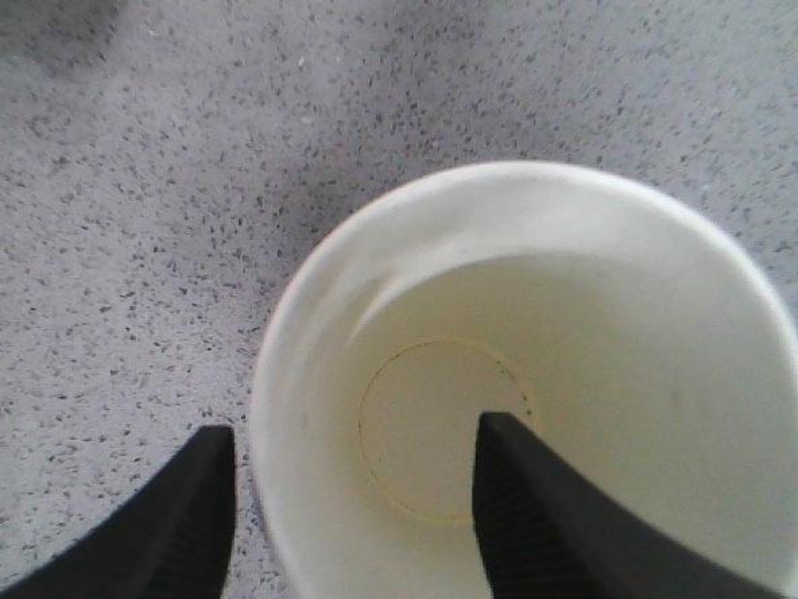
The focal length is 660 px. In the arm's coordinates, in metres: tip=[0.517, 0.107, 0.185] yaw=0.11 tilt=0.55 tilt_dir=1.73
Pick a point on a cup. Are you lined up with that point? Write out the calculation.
Cup: pixel (560, 296)
Going straight down, the gripper lands at: (355, 438)
Error right in the image ≈ 0.047 m
Error up in the image ≈ 0.036 m
Image right, in the arm's axes = (cos(yaw), sin(yaw)) = (cos(0.11), sin(0.11)) = (0.994, 0.110)
Image up, in the arm's axes = (-sin(yaw), cos(yaw)) = (-0.110, 0.994)
Move = error right * image right + error up * image up = 0.047 * (0.994, 0.110) + 0.036 * (-0.110, 0.994) = (0.043, 0.041) m
Target = tip + move = (0.517, 0.107) + (0.043, 0.041) = (0.560, 0.148) m
Length of the move = sqrt(0.043^2 + 0.041^2) = 0.059 m
Lined up (within 0.02 m)? 0.059 >= 0.02, so no
